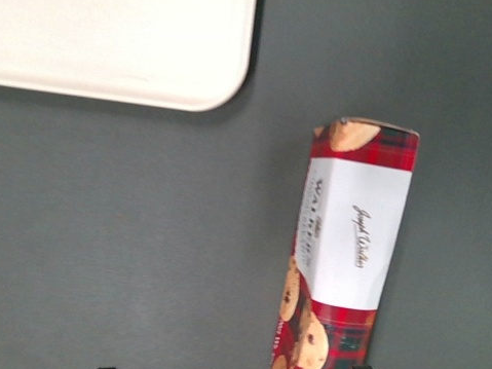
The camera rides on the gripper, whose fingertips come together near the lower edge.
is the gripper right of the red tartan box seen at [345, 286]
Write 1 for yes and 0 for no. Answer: 0
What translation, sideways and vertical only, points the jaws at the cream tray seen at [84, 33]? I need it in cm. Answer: 10.2 cm left, 16.9 cm up
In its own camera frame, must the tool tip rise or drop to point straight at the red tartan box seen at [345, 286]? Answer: up
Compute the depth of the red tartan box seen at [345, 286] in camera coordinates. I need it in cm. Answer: 20.8 cm
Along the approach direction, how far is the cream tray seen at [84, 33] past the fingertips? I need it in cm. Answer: 12.5 cm
